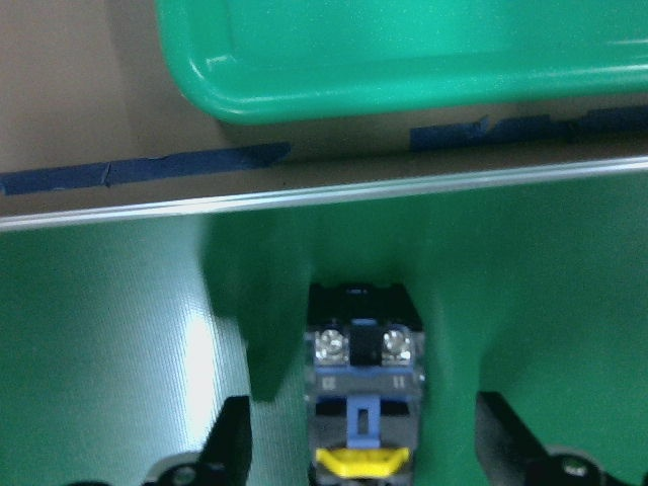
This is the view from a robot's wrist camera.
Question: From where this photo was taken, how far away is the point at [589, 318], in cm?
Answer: 14.9 cm

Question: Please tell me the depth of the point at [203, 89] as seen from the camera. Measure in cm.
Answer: 17.0 cm

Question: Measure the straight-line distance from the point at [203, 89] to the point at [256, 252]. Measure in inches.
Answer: 2.7 in

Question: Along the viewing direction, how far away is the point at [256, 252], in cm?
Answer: 14.2 cm

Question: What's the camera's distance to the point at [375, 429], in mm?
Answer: 129 mm

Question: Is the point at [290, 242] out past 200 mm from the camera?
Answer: No

